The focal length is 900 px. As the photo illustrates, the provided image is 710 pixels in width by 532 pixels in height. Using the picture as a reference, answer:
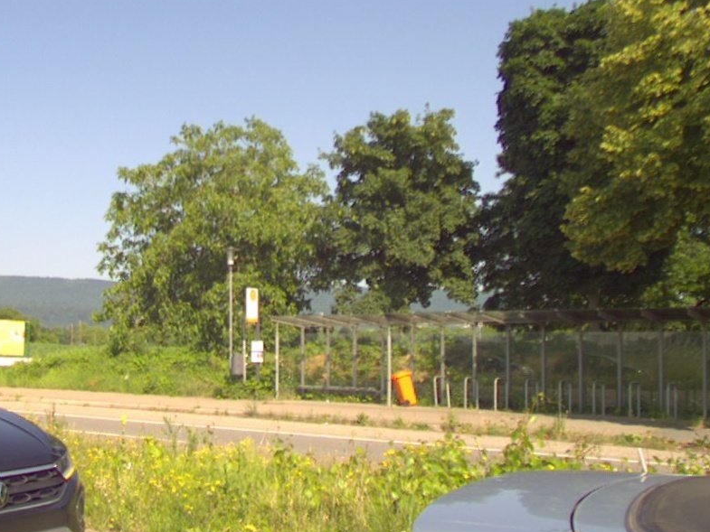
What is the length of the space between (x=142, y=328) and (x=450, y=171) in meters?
13.4

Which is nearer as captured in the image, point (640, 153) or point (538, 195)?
point (640, 153)

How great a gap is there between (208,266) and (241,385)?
10.2m

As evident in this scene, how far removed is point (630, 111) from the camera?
2349 centimetres

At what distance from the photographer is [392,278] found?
111 ft

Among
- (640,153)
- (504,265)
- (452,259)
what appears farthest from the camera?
(504,265)

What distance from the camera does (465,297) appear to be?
3294 centimetres

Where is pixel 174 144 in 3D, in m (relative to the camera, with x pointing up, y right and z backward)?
(4.87, -7.32, -36.38)

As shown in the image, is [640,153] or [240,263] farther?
[240,263]

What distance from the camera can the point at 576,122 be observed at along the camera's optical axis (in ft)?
98.4

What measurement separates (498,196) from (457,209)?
6855 mm

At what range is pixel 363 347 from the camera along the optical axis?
3324cm

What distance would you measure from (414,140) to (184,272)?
10.0 metres

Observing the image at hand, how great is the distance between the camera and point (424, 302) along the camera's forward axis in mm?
37929

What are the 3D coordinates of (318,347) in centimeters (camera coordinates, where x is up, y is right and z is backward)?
(-304, -144, -3490)

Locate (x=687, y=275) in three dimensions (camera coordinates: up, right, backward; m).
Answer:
(-0.41, 11.15, -34.33)

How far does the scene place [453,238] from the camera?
34.9 m

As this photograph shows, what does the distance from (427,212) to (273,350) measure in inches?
289

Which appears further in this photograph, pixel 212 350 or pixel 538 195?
pixel 212 350

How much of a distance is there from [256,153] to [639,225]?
1598 centimetres

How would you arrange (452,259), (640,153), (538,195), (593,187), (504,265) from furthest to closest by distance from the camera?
1. (504,265)
2. (452,259)
3. (538,195)
4. (593,187)
5. (640,153)

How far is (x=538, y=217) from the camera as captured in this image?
31.0 m

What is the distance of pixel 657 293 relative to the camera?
3316 centimetres
